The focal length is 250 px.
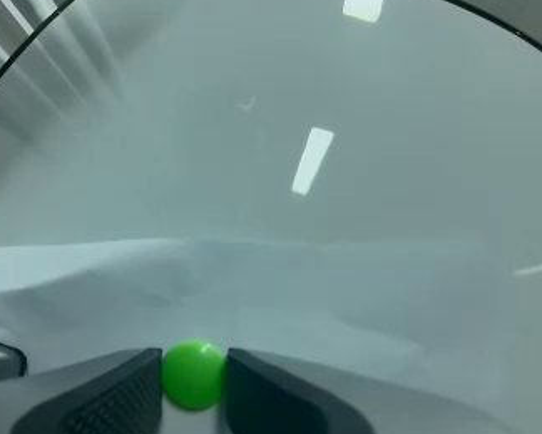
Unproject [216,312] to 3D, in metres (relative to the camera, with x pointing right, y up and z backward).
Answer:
(-0.023, -0.044, -0.109)

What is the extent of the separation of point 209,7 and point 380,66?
167mm

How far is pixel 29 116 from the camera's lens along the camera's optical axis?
0.15m

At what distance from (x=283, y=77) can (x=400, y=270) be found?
5.40 inches

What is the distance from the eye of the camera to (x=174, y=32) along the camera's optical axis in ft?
0.62

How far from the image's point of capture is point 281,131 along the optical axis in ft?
0.49

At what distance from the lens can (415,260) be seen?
0.12 metres

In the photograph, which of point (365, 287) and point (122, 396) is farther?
point (365, 287)

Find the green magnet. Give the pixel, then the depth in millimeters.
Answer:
[194, 374], 102 millimeters

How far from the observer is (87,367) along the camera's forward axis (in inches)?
2.58

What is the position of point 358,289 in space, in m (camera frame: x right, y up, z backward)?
(0.042, -0.033, -0.118)

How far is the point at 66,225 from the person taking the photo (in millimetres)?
119

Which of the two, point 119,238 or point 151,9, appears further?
point 151,9

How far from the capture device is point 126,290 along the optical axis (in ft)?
0.34

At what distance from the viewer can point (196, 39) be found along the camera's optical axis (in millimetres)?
183

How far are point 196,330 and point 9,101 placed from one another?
0.997 ft

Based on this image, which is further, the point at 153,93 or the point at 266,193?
the point at 153,93

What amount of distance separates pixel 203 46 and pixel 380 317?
220 millimetres
